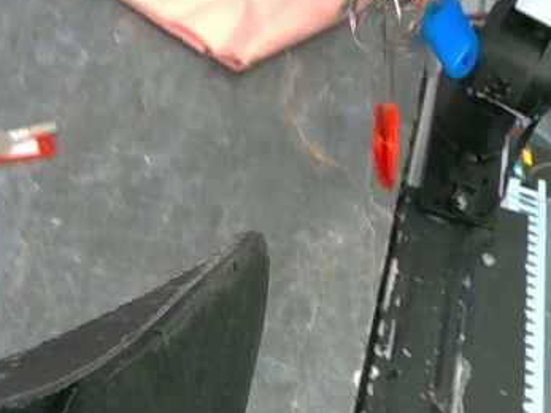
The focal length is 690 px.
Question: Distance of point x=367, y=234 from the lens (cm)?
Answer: ~53.9 cm

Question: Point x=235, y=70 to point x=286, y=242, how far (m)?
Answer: ~0.179 m

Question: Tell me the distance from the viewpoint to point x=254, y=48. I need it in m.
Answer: ~0.601 m

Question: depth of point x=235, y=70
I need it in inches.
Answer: ~24.3 in

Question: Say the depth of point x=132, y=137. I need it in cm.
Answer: ~55.7 cm

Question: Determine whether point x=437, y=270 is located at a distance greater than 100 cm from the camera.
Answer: nope

